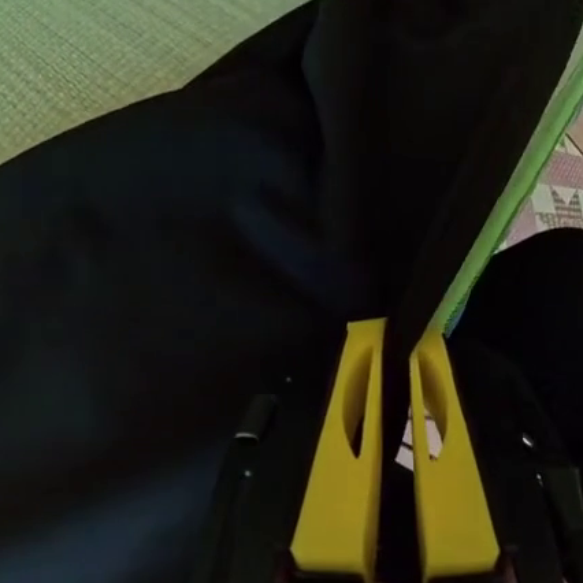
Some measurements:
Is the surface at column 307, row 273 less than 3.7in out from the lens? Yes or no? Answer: No
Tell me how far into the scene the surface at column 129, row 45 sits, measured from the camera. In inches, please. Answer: The camera is 9.7in from the surface at column 129, row 45.
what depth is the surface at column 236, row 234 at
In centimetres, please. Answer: Somewhere near 22.7cm.
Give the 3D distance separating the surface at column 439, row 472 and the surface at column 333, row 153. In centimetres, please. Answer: roughly 21.1cm
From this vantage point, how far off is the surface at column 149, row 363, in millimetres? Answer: The depth is 202mm.
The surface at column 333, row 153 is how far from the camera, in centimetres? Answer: It's about 23.8cm away.
